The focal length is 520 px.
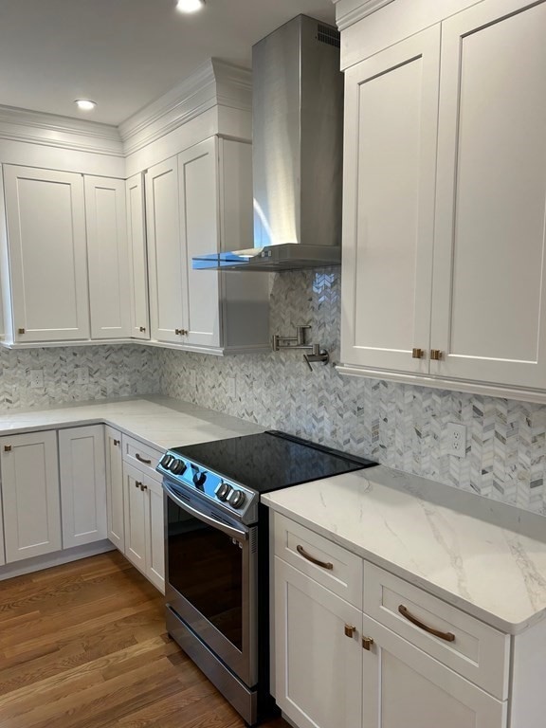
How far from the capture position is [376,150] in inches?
68.2

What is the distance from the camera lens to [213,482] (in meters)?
2.08

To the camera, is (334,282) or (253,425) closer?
(334,282)

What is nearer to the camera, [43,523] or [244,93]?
[244,93]

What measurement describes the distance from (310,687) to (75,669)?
1205 millimetres

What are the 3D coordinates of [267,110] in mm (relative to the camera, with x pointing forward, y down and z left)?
(2244, -1088, 22)

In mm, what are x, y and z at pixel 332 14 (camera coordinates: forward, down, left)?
(2055, -1373, -233)

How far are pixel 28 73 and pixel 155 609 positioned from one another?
280 cm

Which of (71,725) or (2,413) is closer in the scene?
(71,725)

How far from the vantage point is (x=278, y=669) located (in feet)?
6.22

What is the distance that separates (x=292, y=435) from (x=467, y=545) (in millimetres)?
1314

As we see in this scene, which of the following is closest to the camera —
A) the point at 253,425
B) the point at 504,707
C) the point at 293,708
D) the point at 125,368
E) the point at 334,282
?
the point at 504,707

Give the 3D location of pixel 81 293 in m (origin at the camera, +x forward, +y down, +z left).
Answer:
(3.43, -0.46, 1.25)

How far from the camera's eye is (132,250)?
350cm

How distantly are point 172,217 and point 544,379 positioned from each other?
2.27 meters

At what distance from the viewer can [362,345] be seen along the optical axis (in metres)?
1.85

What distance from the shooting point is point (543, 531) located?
1.55 meters

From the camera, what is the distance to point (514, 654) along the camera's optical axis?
1.15 m

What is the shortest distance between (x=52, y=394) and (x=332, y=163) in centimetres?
259

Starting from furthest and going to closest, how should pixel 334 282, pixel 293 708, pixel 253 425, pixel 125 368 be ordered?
pixel 125 368 → pixel 253 425 → pixel 334 282 → pixel 293 708

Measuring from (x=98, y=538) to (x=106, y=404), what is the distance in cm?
91

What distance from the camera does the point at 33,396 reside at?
362 cm

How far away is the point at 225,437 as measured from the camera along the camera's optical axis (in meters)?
2.76
